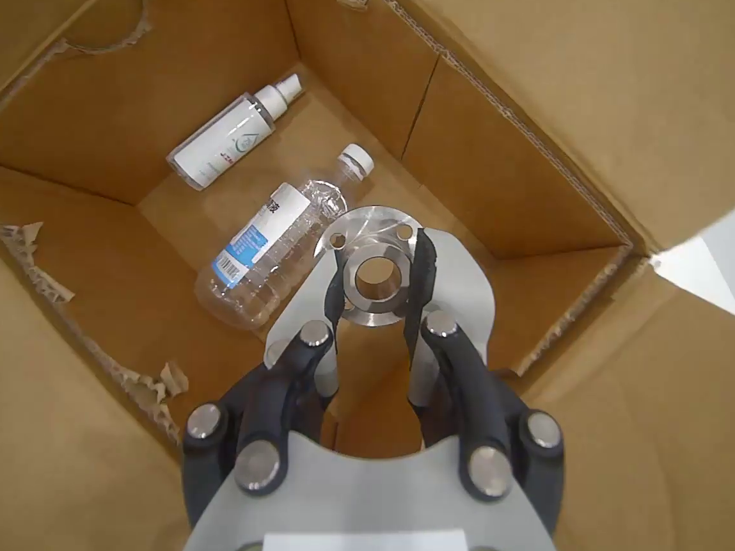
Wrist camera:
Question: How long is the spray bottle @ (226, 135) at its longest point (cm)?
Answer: 13.9 cm

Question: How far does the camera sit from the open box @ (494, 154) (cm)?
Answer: 17.8 cm

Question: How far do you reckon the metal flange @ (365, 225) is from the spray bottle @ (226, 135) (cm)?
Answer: 21.3 cm

